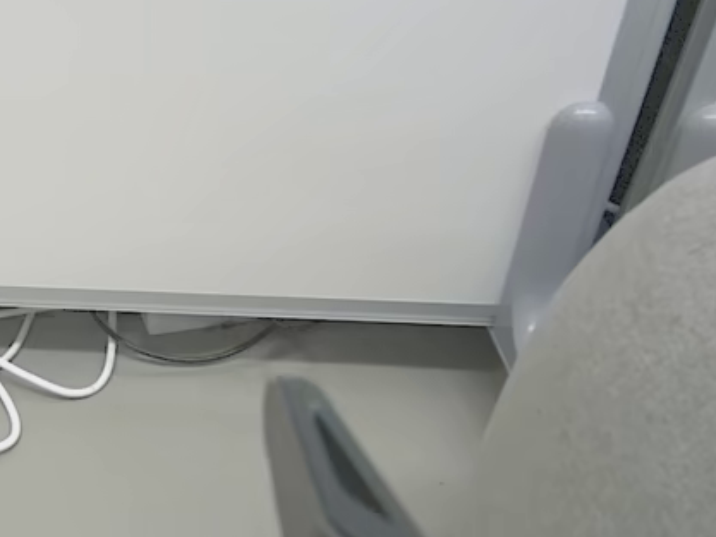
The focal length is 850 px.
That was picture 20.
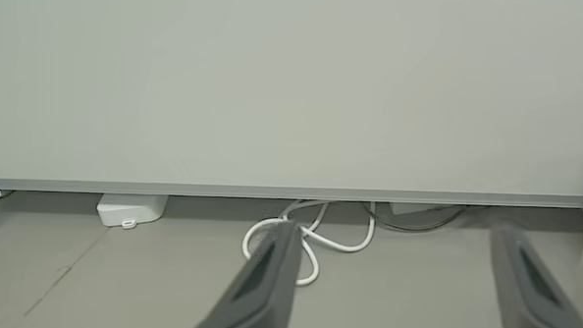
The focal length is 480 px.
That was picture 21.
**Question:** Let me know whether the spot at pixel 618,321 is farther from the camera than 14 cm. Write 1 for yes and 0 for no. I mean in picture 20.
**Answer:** 1

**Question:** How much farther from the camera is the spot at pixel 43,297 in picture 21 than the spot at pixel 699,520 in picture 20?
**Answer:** 46.9 cm

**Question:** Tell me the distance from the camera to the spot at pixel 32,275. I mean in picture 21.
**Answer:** 75.9 cm

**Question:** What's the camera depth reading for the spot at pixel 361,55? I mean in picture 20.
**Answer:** 58.3 cm

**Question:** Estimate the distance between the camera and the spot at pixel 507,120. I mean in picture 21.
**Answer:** 56.5 cm

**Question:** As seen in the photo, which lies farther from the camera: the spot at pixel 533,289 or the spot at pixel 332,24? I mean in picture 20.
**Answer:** the spot at pixel 533,289

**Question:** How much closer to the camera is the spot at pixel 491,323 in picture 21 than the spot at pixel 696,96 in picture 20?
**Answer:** 9.2 cm

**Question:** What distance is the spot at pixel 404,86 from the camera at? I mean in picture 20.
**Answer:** 59.9 cm

